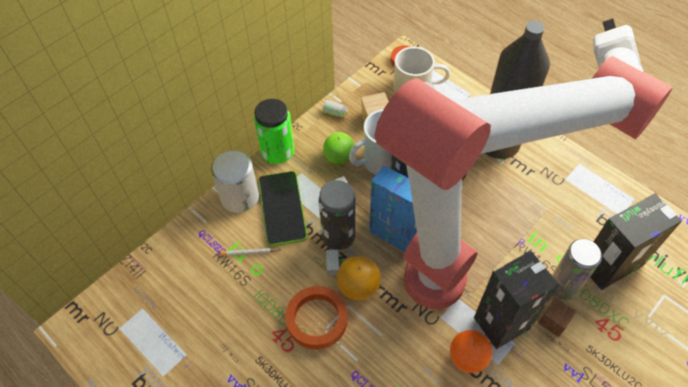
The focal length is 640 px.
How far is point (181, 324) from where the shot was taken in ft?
3.640

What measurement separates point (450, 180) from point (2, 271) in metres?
1.053

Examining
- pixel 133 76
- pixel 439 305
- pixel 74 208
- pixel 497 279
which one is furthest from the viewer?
pixel 74 208

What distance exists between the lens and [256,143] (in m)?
1.748

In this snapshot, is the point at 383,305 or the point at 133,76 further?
the point at 133,76

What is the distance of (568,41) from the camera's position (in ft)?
8.340

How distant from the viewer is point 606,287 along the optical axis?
44.58 inches

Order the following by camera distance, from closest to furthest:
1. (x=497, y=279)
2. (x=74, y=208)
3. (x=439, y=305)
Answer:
(x=497, y=279) → (x=439, y=305) → (x=74, y=208)

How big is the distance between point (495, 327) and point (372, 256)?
10.18 inches

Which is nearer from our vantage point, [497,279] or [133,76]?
[497,279]

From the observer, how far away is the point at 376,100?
4.291ft

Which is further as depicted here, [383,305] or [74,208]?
[74,208]

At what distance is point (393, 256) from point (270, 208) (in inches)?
9.91

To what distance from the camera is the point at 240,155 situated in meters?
1.167

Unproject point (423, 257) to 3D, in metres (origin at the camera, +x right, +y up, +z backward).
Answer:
(0.126, -0.102, -1.015)

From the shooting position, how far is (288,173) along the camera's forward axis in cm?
126.8

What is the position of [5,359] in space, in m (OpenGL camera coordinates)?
(-0.991, -0.487, -1.875)

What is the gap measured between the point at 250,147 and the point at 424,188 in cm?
107.0

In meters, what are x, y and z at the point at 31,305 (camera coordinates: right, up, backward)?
(-0.705, -0.254, -1.445)

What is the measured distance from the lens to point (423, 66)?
1.379 m

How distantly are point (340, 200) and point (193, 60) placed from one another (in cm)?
52.7

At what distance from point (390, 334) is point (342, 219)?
0.703ft

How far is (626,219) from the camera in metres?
1.022
